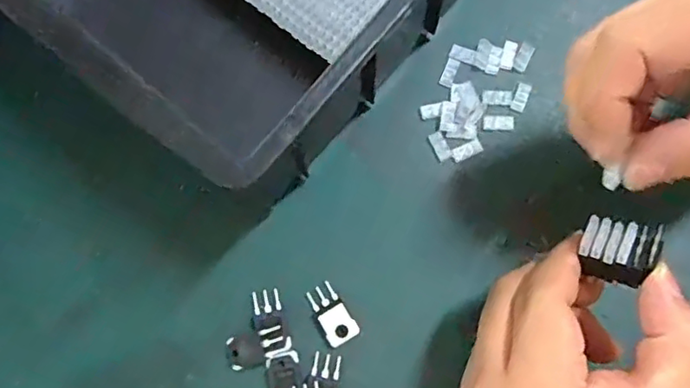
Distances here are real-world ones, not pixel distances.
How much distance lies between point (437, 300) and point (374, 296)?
32 millimetres

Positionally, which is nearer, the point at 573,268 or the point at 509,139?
the point at 573,268

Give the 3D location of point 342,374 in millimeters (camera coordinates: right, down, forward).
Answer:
(-1, 87, 284)

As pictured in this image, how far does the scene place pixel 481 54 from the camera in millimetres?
324

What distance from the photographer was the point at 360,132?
0.317 metres

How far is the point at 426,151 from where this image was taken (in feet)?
1.029

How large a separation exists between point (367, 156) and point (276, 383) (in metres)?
0.124

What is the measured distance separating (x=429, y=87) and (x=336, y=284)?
0.118m

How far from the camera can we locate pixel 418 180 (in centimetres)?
31.2

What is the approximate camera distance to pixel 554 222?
0.984ft

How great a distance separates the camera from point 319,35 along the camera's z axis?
11.74 inches

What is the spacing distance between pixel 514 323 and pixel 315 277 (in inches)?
4.19

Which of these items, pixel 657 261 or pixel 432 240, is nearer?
pixel 657 261

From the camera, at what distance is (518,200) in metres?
0.305

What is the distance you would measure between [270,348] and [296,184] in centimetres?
8.5

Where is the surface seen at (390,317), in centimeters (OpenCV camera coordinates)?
(2.3, 6.2, 29.3)

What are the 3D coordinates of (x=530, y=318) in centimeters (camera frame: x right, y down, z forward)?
(7.2, 4.8, 22.5)

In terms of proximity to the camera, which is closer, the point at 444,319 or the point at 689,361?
the point at 689,361

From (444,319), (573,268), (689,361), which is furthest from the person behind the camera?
(444,319)

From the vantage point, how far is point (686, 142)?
0.708 ft

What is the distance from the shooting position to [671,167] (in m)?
0.220

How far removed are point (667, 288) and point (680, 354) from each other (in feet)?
0.082

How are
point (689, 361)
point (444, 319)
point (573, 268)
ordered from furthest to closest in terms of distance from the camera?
point (444, 319) > point (573, 268) > point (689, 361)
